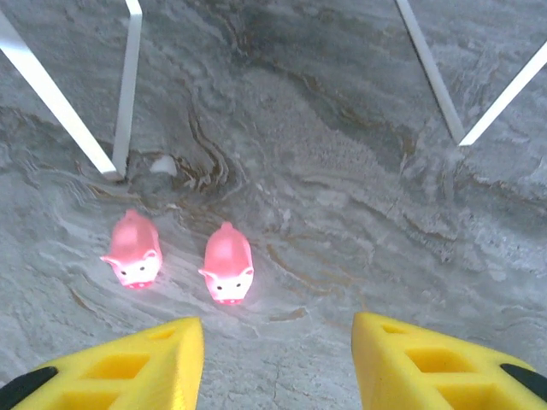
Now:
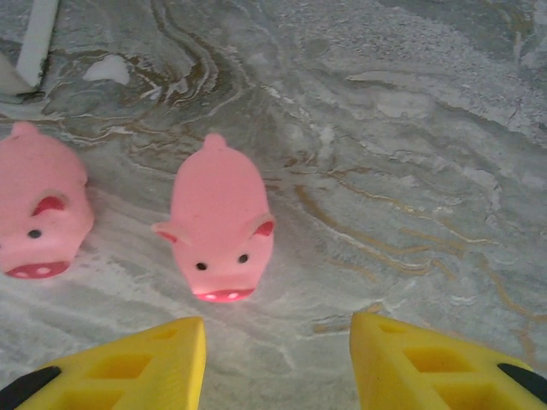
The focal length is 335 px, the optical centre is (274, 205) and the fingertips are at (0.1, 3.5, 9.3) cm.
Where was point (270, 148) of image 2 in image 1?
[255, 222]
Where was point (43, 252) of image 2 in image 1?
[144, 277]
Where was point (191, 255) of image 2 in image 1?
[215, 283]
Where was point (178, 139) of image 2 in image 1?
[205, 213]
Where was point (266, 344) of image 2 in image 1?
[246, 325]
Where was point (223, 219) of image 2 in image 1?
[230, 267]
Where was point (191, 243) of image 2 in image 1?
[215, 277]
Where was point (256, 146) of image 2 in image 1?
[248, 220]
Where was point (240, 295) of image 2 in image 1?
[235, 301]
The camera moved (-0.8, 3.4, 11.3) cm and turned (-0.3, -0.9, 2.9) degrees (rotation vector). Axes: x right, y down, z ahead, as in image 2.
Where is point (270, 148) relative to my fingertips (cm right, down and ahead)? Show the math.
Match in image 1: (255, 222)
Lens distortion: small
With the camera's turn undone = (255, 222) rotated by (0.3, 0.9, -2.9) degrees = (261, 221)
Shift in y = 221 - 148 = 73 px
Pixels from centre = 221 - 205 = 16 px
Depth = (focal length * move down - pixels from centre * move ahead) / shift = (335 * 3.4 - 16 * 11.3) / 73 = (1139 - 180.8) / 73 = 958.2 / 73 = 13.1 cm
Right of the camera = (x - centre x) * depth / focal length = (270 - 274) * 13.1 / 335 = -0.2 cm
Down from the camera = (y - centre y) * depth / focal length = (148 - 205) * 13.1 / 335 = -2.2 cm
Offset = (right, down, depth) - fingertips = (-0.2, -2.2, 13.1) - (0.1, 3.5, 9.3) = (-0.3, -5.7, 3.8) cm
Between the fingers? no
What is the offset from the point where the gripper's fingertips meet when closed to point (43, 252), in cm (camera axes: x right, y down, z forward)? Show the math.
Match in image 1: (144, 277)
Lens distortion: small
With the camera's turn undone = (144, 277) rotated by (0.3, 0.9, -2.9) degrees = (154, 281)
Shift in x = 154 - 43 = 111 px
Pixels from centre = 154 - 274 = -120 px
Depth = (focal length * move right - pixels from centre * move ahead) / shift = (335 * (-0.8) - (-120) * 11.3) / 111 = (-268 - (-1356)) / 111 = 1088 / 111 = 9.8 cm
Right of the camera = (x - centre x) * depth / focal length = (43 - 274) * 9.8 / 335 = -6.8 cm
Down from the camera = (y - centre y) * depth / focal length = (252 - 205) * 9.8 / 335 = 1.4 cm
Offset = (right, down, depth) - fingertips = (-6.8, 1.4, 9.8) - (0.1, 3.5, 9.3) = (-6.9, -2.1, 0.5) cm
Between the fingers? no
